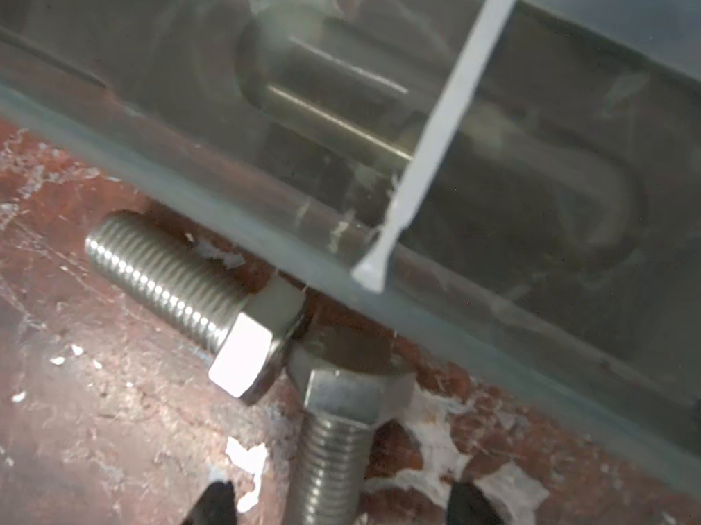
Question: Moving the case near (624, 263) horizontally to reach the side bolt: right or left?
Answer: left

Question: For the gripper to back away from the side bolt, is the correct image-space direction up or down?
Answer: down

